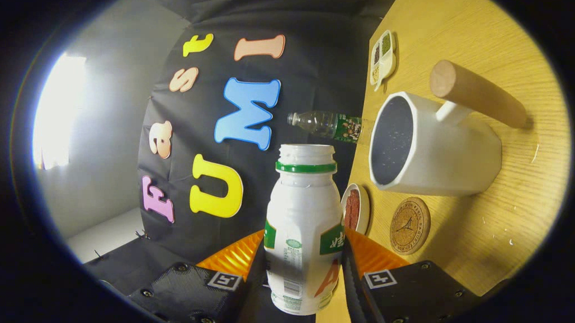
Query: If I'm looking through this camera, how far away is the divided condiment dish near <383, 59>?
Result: 0.356 meters.
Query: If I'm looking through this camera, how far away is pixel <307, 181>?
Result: 0.096 meters.
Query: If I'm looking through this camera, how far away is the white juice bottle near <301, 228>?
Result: 0.092 meters.
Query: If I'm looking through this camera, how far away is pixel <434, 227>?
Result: 0.132 meters.
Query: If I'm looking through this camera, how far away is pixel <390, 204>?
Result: 0.252 meters.
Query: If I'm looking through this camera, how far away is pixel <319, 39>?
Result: 0.643 meters.
